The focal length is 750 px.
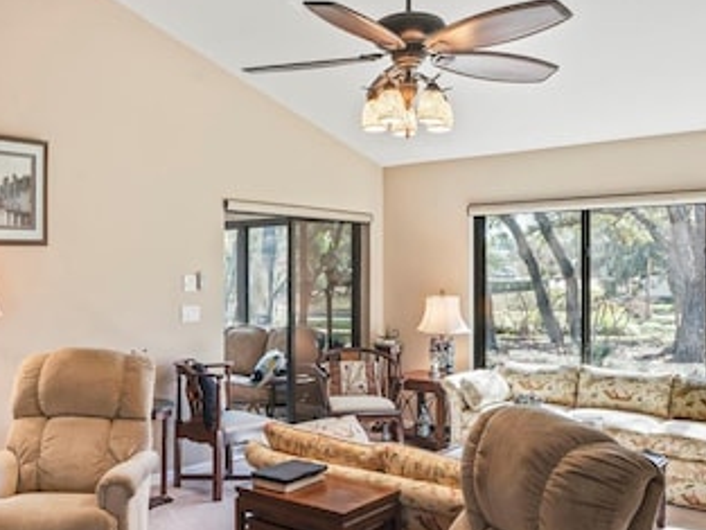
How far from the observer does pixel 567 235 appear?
6.29 meters

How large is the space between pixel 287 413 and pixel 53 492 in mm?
3112

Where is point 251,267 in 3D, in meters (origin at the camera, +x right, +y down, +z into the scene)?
(-0.97, 0.02, 7.08)

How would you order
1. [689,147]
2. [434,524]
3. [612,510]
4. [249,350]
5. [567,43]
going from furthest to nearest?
[249,350] > [689,147] > [567,43] > [434,524] > [612,510]

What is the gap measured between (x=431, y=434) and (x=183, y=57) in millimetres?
3650

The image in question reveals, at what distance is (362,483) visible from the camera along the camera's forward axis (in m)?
2.90

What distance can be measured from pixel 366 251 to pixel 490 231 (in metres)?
1.16

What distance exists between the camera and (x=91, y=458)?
11.7ft

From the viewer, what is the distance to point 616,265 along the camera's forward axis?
19.8 ft

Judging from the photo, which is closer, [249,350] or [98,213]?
[98,213]

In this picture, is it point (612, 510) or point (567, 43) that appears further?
point (567, 43)

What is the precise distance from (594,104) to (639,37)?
96 cm

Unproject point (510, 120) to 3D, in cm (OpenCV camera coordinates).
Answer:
(118, -108, 573)

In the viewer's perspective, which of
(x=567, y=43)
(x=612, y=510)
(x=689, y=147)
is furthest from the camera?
(x=689, y=147)

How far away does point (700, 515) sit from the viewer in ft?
15.3

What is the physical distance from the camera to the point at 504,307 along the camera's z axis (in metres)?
6.62

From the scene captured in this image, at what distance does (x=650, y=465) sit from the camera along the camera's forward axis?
181 centimetres

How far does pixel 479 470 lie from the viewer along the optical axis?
2.25 m

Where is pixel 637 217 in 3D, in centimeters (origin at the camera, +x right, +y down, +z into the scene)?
(219, -36, 595)

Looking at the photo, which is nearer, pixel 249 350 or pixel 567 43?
pixel 567 43

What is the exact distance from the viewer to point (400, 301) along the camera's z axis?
7.09m

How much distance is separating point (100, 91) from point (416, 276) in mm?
3374

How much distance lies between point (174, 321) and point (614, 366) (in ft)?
11.2
